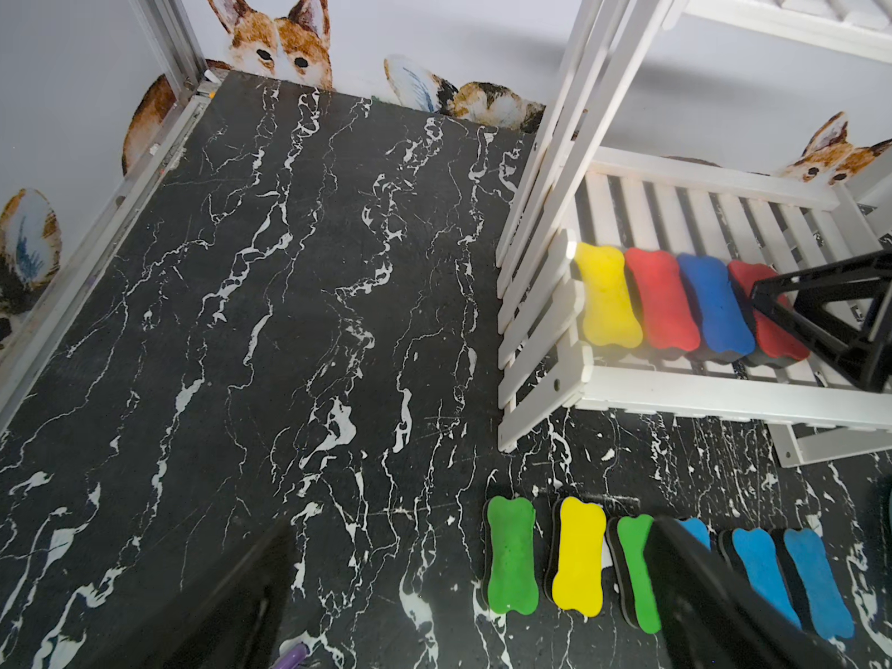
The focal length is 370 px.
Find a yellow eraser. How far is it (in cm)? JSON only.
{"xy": [612, 326], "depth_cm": 22.1}
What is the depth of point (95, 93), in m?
0.39
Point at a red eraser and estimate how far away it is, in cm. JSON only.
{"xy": [671, 333], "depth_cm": 22.5}
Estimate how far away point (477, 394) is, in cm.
34.8
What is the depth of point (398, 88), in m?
0.53
